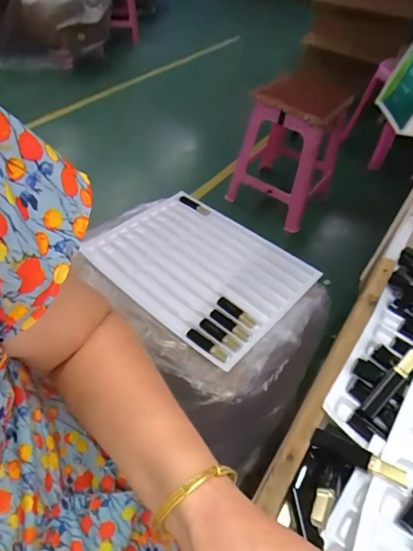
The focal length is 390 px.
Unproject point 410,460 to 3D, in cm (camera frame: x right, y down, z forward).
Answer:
(18.5, 16.8, 35.2)

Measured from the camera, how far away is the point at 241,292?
78.4cm

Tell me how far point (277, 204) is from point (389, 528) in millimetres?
1419

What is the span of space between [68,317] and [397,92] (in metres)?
0.638

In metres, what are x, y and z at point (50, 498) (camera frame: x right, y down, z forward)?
(-0.130, 0.185, 0.323)

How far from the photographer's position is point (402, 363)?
1.318 feet

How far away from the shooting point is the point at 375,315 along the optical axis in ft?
1.596

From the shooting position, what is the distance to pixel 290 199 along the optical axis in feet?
5.887

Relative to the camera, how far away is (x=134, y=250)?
836 mm

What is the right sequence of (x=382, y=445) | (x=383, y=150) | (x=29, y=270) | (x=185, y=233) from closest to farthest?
(x=29, y=270), (x=382, y=445), (x=185, y=233), (x=383, y=150)

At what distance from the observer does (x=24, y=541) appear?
27.6 centimetres

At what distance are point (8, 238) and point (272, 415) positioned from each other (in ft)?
2.141

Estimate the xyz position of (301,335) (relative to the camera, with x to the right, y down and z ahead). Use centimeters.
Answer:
(17.8, 11.1, 72.7)

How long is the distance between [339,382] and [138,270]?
497 millimetres

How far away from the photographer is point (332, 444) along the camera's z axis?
36.8 cm

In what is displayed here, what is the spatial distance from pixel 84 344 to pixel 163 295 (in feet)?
1.410

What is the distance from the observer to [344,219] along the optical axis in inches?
69.70

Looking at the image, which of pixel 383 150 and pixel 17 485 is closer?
pixel 17 485

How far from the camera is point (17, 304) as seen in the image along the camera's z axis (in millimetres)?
220

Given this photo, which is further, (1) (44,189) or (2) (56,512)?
(2) (56,512)

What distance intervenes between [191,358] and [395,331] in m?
0.319

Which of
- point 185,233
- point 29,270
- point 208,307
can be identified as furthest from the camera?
point 185,233

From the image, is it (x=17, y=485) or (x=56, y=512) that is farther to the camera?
(x=56, y=512)
